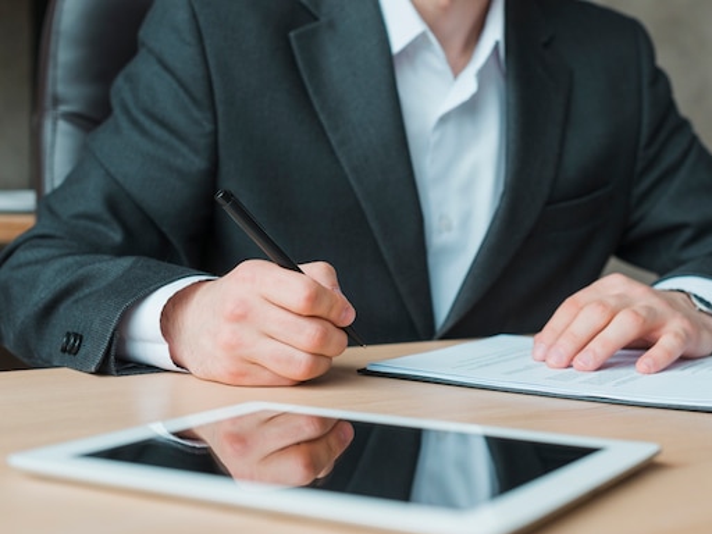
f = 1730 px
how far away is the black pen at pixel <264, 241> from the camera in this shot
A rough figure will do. 88 cm
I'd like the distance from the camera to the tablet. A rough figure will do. 67 cm
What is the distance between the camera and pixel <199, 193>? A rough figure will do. 118 cm
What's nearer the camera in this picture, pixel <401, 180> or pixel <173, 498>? Pixel <173, 498>
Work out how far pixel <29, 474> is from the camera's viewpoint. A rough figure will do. 70 cm
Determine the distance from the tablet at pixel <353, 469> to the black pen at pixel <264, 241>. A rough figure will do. 24 cm
